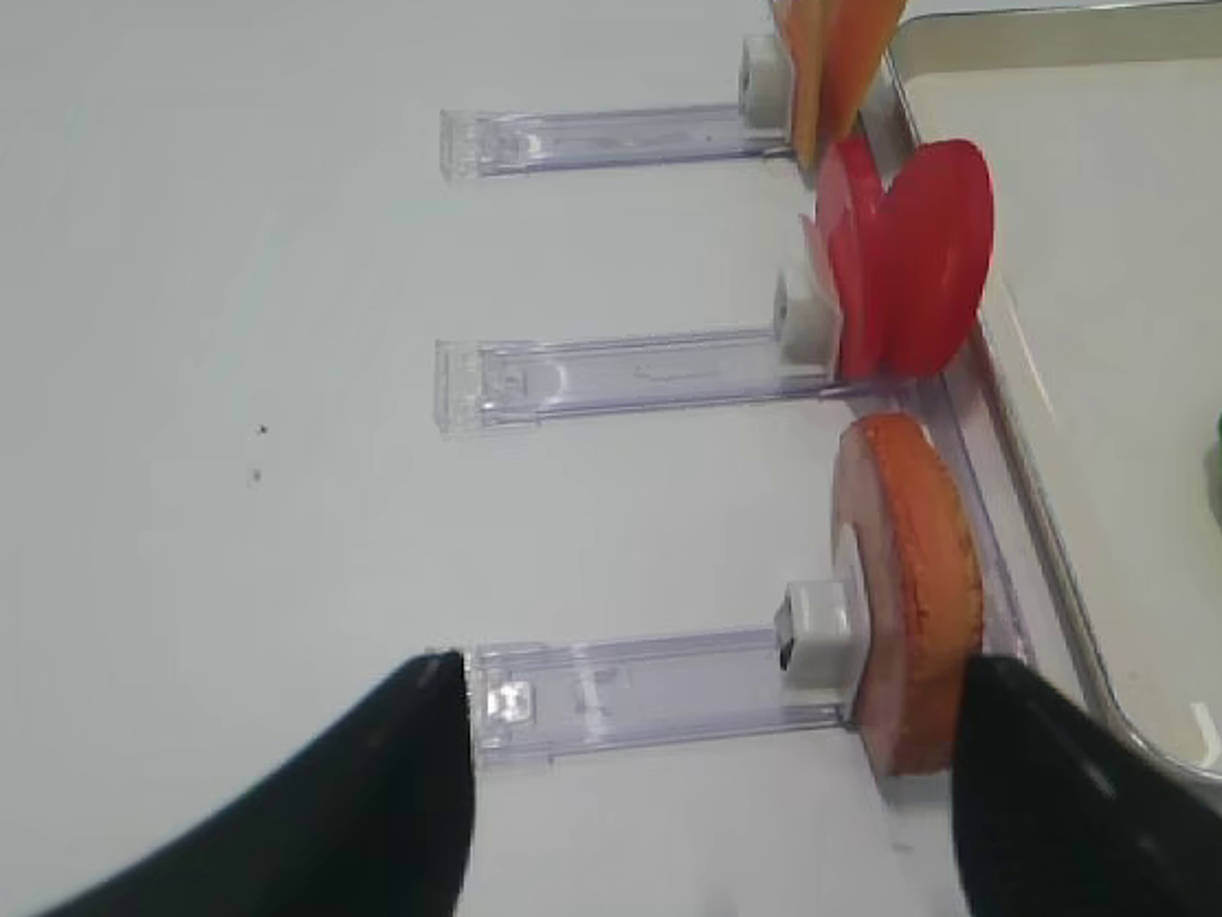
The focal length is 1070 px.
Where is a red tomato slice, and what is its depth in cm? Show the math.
Location: (939, 210)
Endpoints: (931, 144), (931, 374)
Size in pixels = 374 - 144 = 230 px
True size ≈ 7.7 cm
Distance from the camera = focal length × true size / size in pixels = 1070 × 7.7 / 230 = 35.8 cm
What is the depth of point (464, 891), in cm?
29.8
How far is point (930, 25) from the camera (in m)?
0.50
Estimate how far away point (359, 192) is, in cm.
46.2
